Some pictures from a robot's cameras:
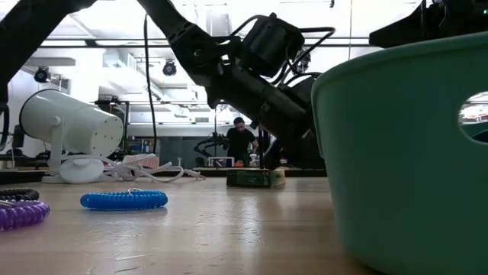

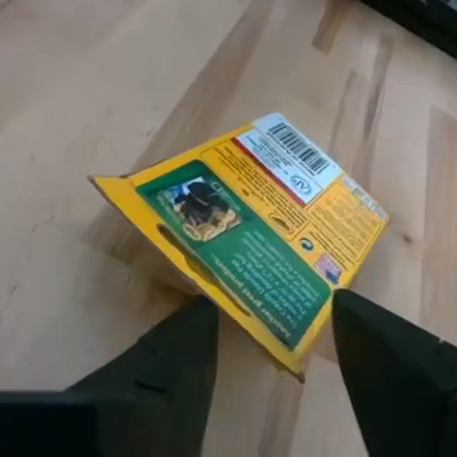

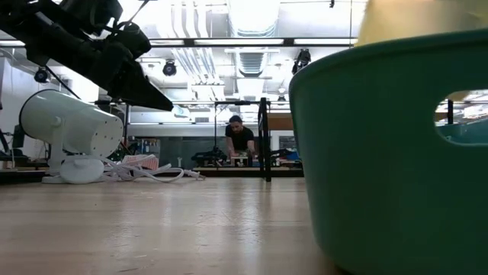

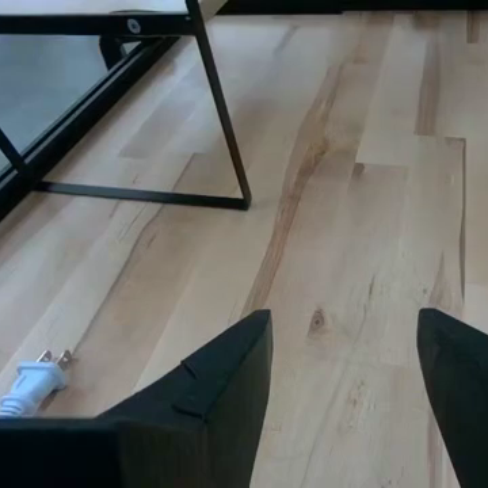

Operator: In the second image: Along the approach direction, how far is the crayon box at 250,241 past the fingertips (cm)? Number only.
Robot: 3.0
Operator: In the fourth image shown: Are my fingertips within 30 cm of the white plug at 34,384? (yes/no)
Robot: yes
